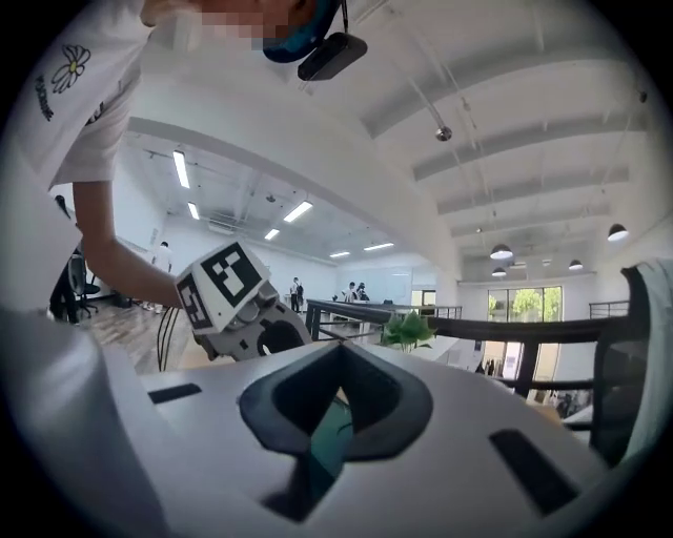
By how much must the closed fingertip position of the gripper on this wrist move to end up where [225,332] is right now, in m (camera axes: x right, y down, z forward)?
(-0.095, 0.007, 0.011)

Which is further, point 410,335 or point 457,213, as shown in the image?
point 457,213

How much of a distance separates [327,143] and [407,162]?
6.215 ft

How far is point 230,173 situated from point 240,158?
8.404 ft

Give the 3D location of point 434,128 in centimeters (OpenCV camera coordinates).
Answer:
(149.2, -215.1, 182.4)

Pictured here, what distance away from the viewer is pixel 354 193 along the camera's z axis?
1.844 m

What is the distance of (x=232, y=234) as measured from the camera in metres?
4.802

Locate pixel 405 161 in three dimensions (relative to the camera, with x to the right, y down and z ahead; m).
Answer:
(1.274, -2.027, 2.663)

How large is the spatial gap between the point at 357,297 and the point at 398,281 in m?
2.720

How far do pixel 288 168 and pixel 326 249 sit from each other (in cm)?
456.5

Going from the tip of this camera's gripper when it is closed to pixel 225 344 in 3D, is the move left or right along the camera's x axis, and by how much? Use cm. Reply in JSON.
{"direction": "left", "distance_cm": 9.3}

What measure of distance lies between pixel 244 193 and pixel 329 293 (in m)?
4.389

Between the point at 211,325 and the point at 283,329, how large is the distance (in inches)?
3.64

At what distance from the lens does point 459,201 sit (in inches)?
132.22

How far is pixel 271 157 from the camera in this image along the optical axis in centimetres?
120.8

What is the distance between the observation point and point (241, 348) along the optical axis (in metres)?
0.123

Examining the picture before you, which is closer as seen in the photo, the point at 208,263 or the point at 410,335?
the point at 208,263

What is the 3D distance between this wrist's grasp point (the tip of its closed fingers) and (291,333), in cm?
9.8

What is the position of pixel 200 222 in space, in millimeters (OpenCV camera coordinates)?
(-4591, -1406, 4152)

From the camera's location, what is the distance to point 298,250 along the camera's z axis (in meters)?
5.560

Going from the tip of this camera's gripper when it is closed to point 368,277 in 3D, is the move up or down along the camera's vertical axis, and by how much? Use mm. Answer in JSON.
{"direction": "down", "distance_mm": 412}

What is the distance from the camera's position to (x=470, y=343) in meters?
4.330

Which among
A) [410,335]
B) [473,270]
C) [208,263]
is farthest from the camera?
[473,270]

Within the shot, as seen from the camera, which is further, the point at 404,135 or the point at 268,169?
the point at 404,135

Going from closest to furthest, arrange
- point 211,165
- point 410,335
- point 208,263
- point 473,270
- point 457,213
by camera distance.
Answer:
1. point 208,263
2. point 410,335
3. point 211,165
4. point 457,213
5. point 473,270

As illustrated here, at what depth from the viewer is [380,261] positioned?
5.544m

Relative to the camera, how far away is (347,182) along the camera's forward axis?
177.4 centimetres
